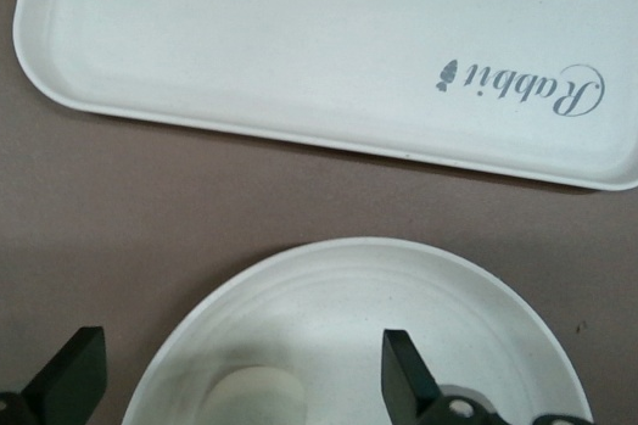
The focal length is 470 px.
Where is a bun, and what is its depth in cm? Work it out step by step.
Pixel: (251, 417)
Edges: (199, 415), (306, 415)
Size in pixels = 306 - 199 = 107 px
Real size ~ 4.3 cm
Depth = focal length * real size / size in pixels = 470 * 4.3 / 107 = 18.9 cm
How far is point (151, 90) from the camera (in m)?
0.206
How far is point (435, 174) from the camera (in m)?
0.220
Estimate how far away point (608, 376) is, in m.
0.223
